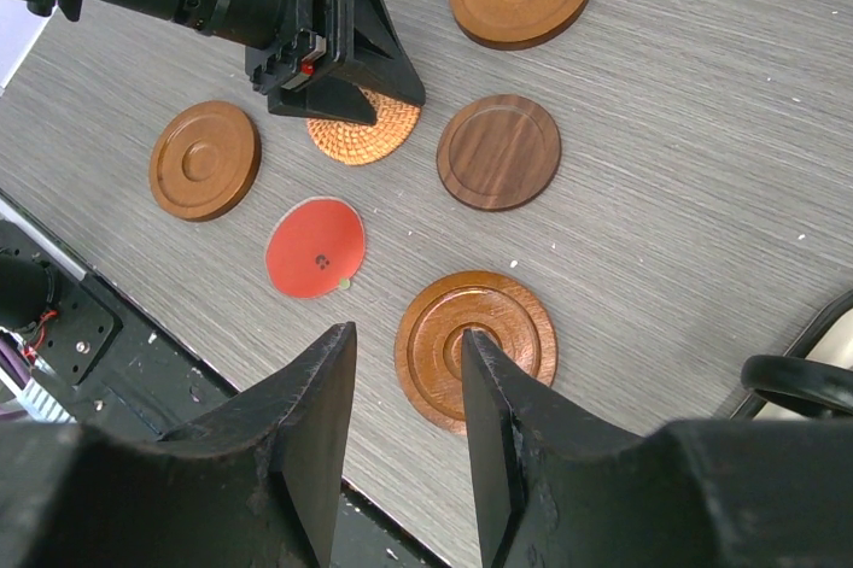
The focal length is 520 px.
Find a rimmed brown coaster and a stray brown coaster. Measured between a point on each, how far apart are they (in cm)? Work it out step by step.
Rimmed brown coaster: at (508, 18), depth: about 39.3 cm
Stray brown coaster: at (477, 299), depth: about 35.6 cm
Offset across the image: about 21.4 cm
Depth offset = 39.3 - 35.6 = 3.7 cm
Distance = sqrt(offset across the image^2 + depth offset^2) = sqrt(21.4^2 + 3.7^2) = 21.7 cm
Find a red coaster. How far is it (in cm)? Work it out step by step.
Location: (316, 242)
Opposite edges: (315, 198), (315, 296)
Size in pixels = 296 - 198 = 98 px
Physical size: about 7.9 cm
Distance from the camera = focal length * physical size / size in pixels = 520 * 7.9 / 98 = 41.9 cm
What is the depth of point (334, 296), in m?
0.398
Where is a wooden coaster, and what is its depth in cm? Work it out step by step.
Location: (498, 152)
Opposite edges: (455, 197), (543, 109)
Size in pixels = sqrt((543 - 455)^2 + (197 - 109)^2) = 124 px
Physical size: about 8.8 cm
Distance from the camera = focal length * physical size / size in pixels = 520 * 8.8 / 124 = 36.9 cm
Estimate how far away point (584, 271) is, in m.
0.347
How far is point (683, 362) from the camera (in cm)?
31.9
